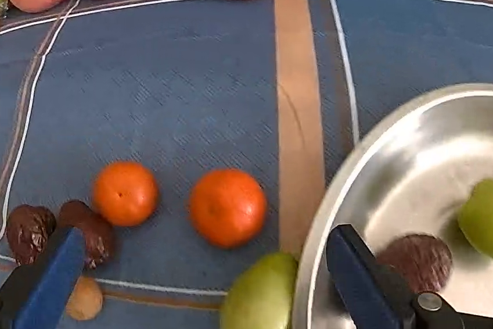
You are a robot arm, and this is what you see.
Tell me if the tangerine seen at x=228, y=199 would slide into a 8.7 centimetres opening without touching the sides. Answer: yes
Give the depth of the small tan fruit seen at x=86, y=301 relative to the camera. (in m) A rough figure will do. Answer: 0.17
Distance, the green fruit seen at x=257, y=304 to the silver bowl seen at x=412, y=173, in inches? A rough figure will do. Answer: 4
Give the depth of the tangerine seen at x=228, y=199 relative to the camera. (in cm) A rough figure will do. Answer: 17
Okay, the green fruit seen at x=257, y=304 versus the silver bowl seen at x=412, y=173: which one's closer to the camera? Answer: green fruit
